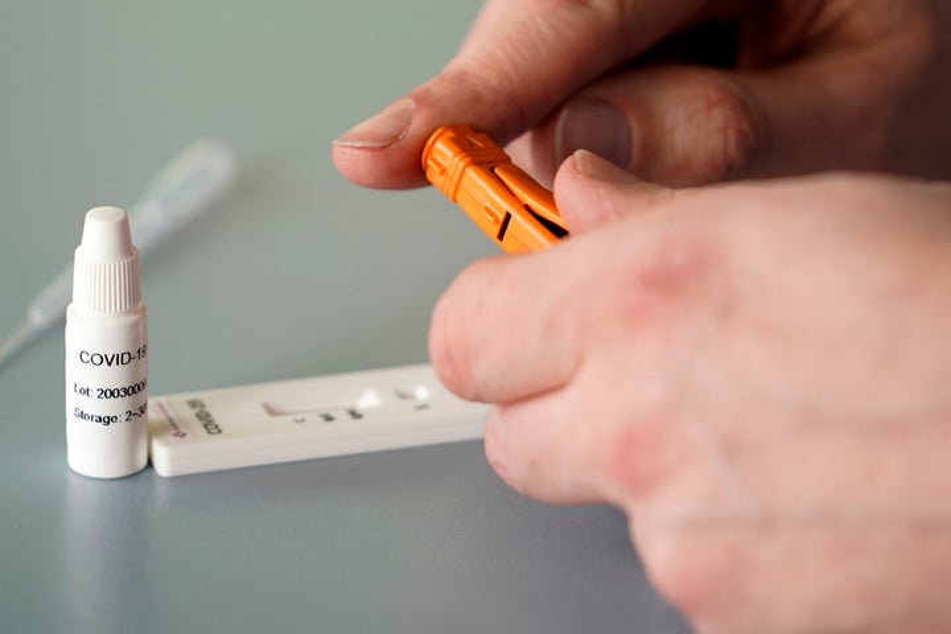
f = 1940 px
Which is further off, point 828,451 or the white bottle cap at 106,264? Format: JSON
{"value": "white bottle cap at 106,264"}

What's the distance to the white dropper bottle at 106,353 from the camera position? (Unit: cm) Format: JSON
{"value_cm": 38.2}

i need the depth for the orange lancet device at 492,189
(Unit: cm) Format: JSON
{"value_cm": 38.5}

